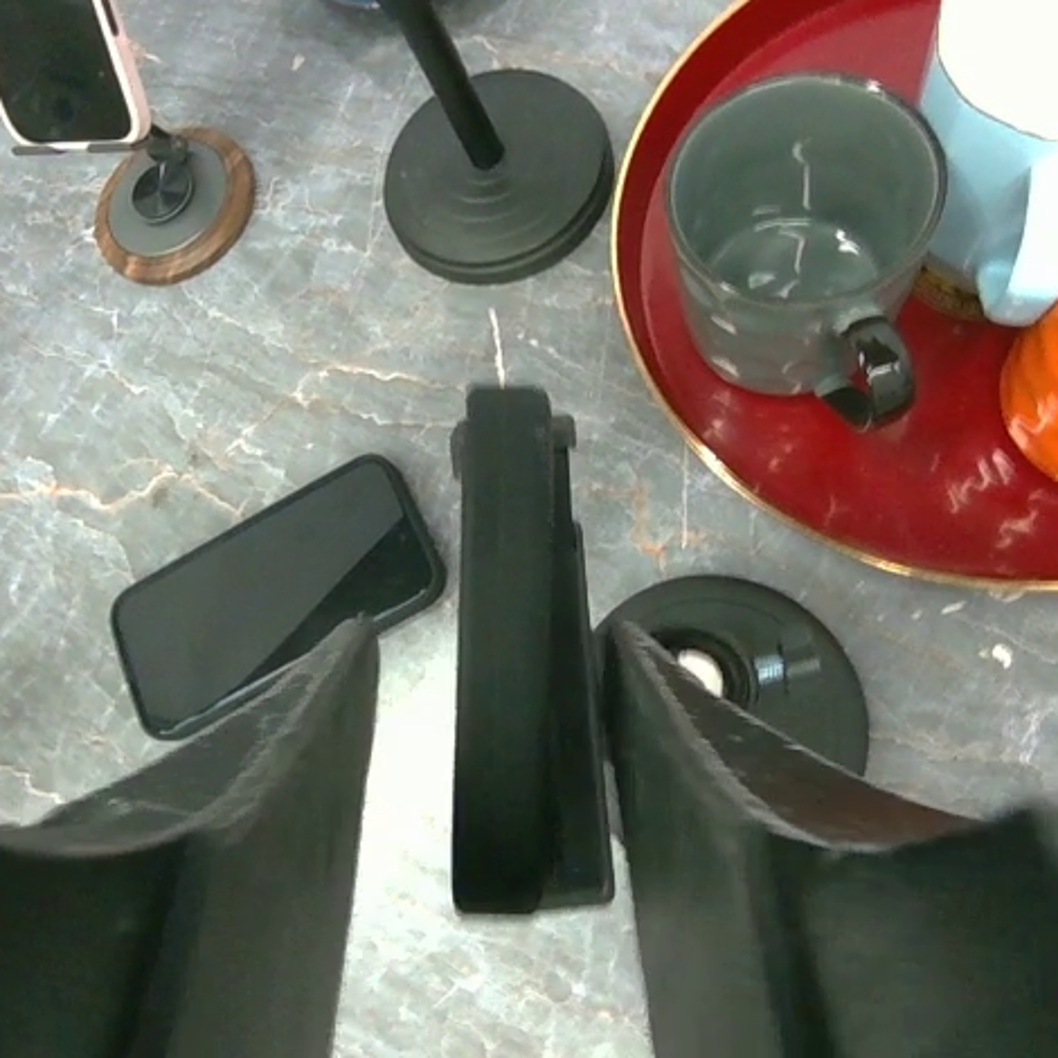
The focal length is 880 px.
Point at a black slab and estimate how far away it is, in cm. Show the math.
Pixel: (518, 676)
Edges: (533, 388), (533, 910)
Size in the image = 910 - 388 = 522 px
Actual size ≈ 6.8 cm
Depth = focal length * actual size / size in the image = 880 * 6.8 / 522 = 11.5 cm
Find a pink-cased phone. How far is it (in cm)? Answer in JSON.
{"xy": [52, 57], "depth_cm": 38.2}
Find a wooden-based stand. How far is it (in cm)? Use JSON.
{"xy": [174, 199], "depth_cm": 46.0}
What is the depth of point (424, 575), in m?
0.373
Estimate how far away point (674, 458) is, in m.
0.372
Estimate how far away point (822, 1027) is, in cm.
6.1
